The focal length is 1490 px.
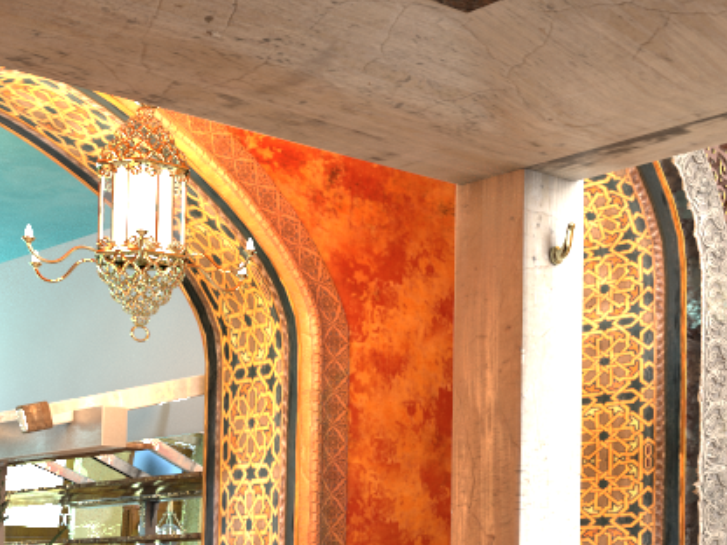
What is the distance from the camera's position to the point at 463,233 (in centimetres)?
388

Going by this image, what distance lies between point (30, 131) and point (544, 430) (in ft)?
22.9

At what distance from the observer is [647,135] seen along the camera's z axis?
3.44 m

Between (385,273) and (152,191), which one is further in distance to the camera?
(385,273)

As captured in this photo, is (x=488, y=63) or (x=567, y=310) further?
(x=567, y=310)

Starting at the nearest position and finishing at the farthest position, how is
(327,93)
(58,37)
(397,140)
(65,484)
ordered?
(58,37) < (327,93) < (397,140) < (65,484)

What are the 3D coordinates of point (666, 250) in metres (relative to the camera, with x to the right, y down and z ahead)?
(1.51, -0.12, 7.52)

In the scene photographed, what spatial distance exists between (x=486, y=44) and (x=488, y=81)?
0.47ft

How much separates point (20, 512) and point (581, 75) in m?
11.5

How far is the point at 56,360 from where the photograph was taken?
13.7m

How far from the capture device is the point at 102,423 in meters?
9.88

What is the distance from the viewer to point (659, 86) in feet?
10.2

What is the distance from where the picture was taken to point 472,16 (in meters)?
3.06

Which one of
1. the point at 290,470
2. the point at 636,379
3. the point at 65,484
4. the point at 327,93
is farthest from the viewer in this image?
the point at 65,484

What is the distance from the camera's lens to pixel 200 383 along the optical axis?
35.5 feet

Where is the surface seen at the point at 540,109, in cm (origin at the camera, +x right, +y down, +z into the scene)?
(38, -35, 333)

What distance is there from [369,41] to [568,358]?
1053mm

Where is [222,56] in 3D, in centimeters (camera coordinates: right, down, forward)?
(-27, -40, 307)

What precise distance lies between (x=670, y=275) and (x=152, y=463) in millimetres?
5850

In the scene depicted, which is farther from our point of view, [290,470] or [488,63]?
[290,470]

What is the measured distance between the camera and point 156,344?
12464 millimetres

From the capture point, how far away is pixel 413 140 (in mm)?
3554

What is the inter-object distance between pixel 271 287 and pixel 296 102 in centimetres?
674
